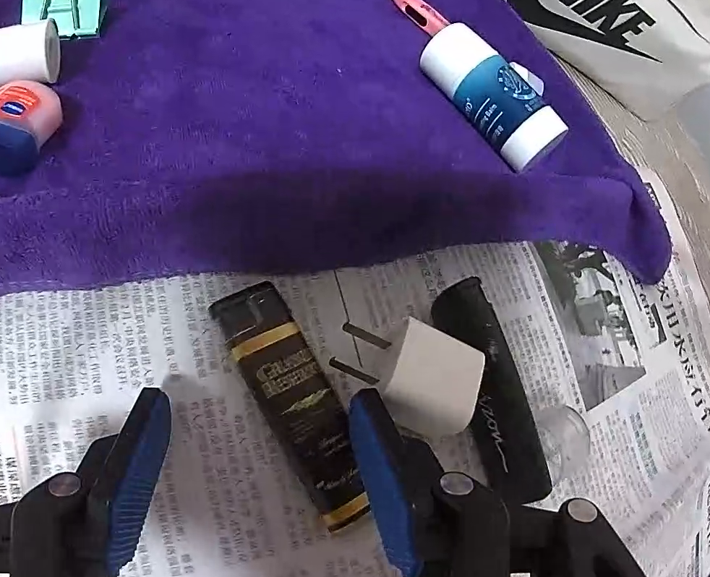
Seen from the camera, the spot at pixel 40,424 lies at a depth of 0.101 meters.
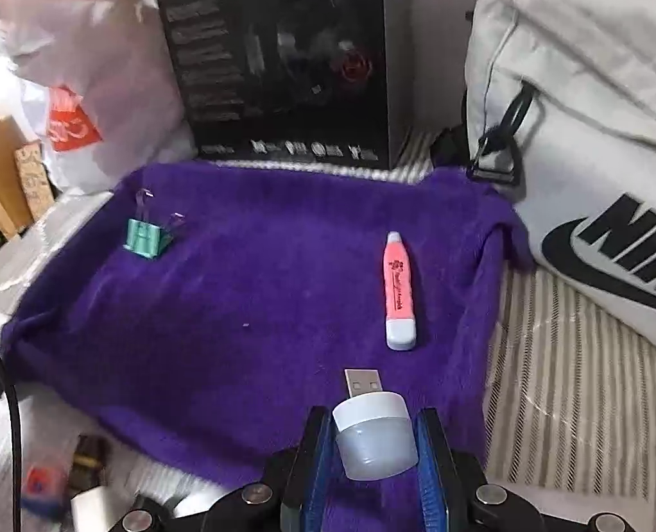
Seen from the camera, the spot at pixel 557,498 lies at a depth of 0.137 meters.
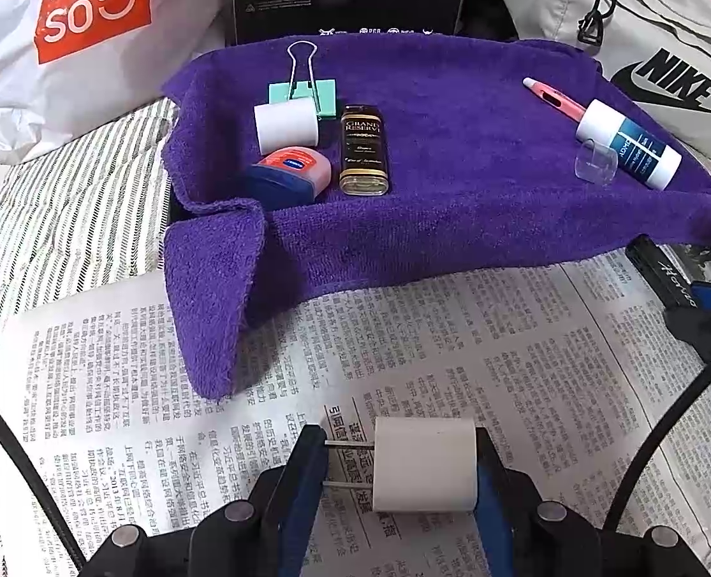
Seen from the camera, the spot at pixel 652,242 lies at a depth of 0.172 meters.
